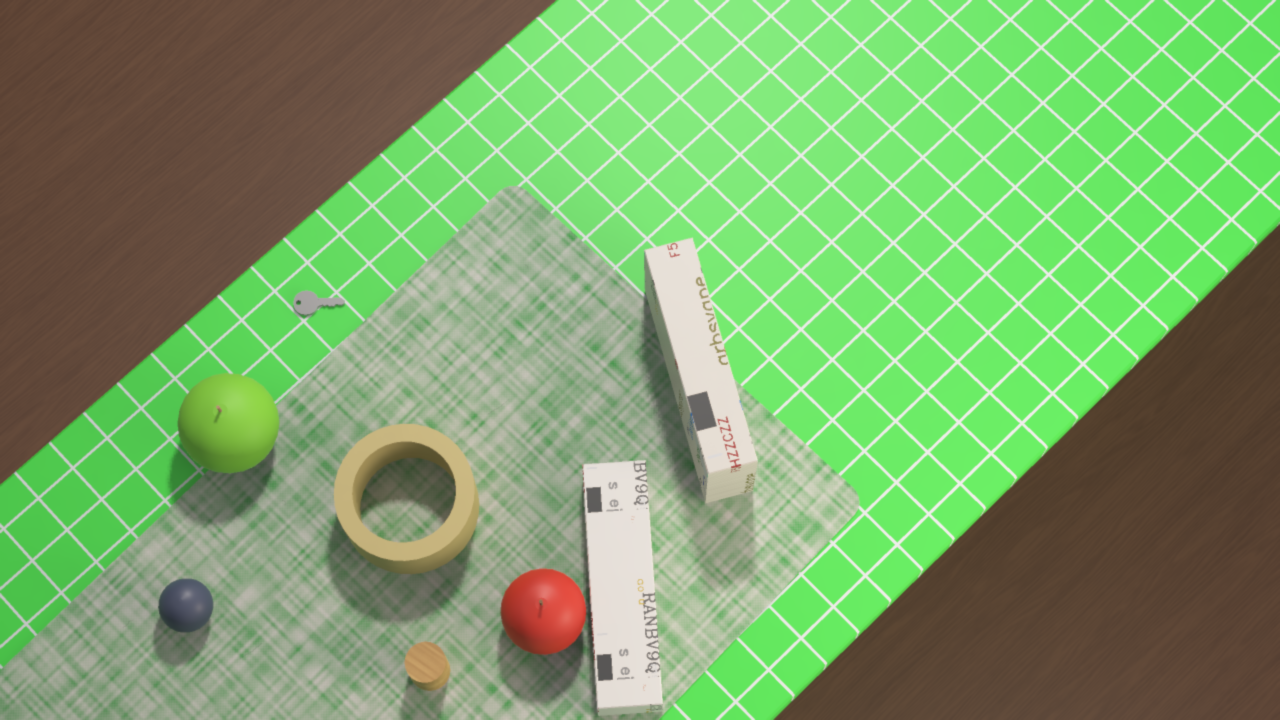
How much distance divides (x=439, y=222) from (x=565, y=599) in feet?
1.08

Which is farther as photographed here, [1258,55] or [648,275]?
[1258,55]

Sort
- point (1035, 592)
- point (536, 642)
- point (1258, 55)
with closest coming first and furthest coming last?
1. point (536, 642)
2. point (1258, 55)
3. point (1035, 592)

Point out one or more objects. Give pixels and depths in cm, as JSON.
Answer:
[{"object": "box", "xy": [622, 588], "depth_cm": 169.6}]

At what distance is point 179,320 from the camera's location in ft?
8.27

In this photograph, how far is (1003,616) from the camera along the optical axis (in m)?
2.42

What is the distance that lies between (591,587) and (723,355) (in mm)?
194

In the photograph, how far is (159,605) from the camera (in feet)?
5.58

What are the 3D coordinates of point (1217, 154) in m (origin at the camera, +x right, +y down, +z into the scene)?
(0.453, -0.161, 1.831)

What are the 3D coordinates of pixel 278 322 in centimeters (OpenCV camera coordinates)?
(-27.8, -2.9, 179.6)

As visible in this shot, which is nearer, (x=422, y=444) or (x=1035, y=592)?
(x=422, y=444)

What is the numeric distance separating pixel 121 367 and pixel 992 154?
1085 mm

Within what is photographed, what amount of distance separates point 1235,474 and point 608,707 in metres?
1.03

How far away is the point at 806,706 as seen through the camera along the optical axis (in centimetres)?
239.6

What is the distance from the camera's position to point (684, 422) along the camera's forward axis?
175.0cm

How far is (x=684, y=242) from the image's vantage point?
5.627ft

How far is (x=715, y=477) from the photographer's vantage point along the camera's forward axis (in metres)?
1.68

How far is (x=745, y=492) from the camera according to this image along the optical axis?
1.75 meters
